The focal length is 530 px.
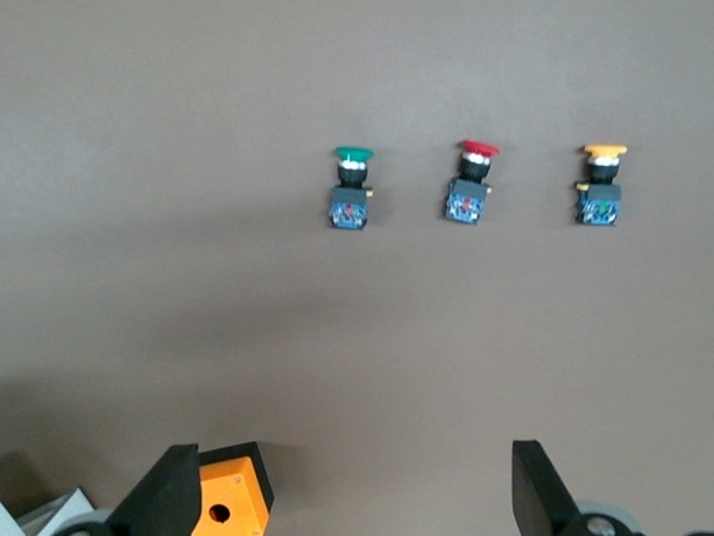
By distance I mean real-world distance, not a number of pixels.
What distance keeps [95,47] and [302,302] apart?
0.320m

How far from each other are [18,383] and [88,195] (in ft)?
0.746

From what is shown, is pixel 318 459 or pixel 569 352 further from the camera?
pixel 318 459

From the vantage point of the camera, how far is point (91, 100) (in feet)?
1.748

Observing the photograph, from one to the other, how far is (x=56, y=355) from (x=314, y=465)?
30.5cm

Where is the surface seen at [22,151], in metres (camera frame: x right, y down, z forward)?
(-0.334, -0.117, 0.547)

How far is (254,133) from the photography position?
53.0 centimetres

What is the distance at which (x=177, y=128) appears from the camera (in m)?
0.534

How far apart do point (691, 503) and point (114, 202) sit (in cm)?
72.3

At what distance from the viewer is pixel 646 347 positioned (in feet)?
1.823

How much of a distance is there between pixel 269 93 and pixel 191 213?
0.145 m

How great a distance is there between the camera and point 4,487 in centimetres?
63.0

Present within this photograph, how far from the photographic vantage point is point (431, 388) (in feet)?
1.898

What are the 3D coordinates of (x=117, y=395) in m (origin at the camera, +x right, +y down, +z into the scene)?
(-0.262, 0.140, 0.599)

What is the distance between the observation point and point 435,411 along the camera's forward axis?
1.917 feet

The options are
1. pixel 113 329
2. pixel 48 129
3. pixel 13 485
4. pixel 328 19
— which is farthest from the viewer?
pixel 13 485

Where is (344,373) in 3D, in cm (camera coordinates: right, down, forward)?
(-1.3, 11.4, 58.0)

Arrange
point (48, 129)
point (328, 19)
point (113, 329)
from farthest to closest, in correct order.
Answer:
point (113, 329) > point (48, 129) > point (328, 19)

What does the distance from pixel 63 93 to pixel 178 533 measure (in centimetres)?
52.2

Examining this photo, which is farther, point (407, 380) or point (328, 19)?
point (407, 380)

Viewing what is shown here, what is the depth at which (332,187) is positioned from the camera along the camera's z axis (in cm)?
53.7

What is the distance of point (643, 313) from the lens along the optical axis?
0.547m

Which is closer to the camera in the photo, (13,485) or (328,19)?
(328,19)
